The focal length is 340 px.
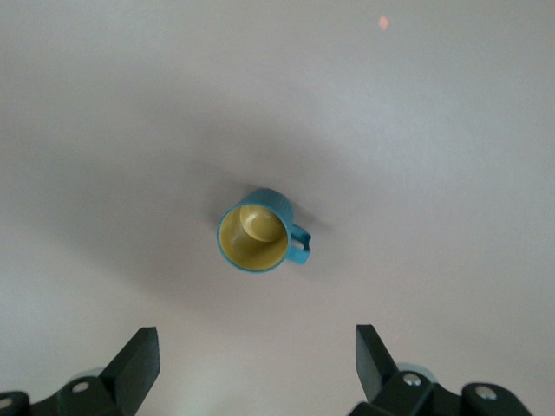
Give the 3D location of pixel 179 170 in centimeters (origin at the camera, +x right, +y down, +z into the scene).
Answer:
(-13.7, -5.3, 45.6)

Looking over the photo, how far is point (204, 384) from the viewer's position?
53.7 cm

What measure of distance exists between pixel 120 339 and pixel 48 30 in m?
0.457

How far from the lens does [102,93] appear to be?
44.3cm

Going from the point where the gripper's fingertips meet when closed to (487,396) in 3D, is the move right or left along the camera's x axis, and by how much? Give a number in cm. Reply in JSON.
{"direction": "right", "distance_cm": 6.9}

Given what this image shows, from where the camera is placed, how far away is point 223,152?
441mm

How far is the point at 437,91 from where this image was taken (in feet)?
1.279

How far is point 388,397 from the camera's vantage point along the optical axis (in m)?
0.096

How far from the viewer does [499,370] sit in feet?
1.524

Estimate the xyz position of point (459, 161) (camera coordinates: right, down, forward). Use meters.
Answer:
(0.218, -0.058, 0.406)

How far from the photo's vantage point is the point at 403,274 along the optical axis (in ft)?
1.474

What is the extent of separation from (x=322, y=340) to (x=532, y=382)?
0.964ft

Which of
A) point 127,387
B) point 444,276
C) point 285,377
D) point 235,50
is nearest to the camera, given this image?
point 127,387

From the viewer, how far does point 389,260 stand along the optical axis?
447 millimetres

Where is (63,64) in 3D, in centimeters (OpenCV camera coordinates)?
(-28.6, -19.2, 44.0)

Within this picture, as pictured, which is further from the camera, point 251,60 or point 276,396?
point 276,396

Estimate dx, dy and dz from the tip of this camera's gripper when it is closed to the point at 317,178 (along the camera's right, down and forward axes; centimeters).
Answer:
(6.0, -10.0, 27.0)

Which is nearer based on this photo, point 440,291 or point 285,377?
point 440,291

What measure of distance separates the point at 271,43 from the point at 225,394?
20.54 inches

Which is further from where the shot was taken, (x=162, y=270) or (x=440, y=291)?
(x=162, y=270)

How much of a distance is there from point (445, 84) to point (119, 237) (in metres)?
0.480

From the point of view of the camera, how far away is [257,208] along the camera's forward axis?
0.438 m

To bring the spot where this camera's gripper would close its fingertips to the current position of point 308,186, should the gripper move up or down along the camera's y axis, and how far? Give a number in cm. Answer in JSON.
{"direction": "up", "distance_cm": 8.9}

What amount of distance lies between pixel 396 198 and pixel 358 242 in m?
0.075

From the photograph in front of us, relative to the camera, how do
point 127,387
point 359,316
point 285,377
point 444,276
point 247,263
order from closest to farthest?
point 127,387, point 247,263, point 444,276, point 359,316, point 285,377

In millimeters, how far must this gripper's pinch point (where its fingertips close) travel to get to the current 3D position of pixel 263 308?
337

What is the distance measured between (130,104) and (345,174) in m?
0.298
